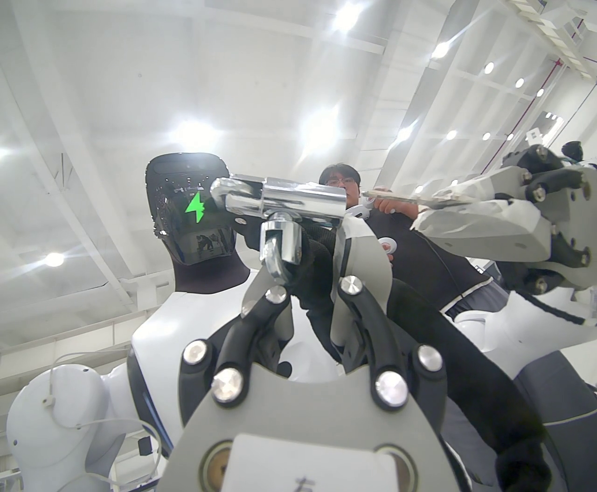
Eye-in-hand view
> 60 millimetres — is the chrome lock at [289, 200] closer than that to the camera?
no
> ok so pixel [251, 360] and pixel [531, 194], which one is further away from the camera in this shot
pixel [531, 194]
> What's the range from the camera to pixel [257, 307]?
77 millimetres
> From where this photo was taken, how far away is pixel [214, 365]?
66 millimetres
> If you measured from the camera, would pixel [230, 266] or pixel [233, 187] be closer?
pixel [233, 187]
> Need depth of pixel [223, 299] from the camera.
335 millimetres
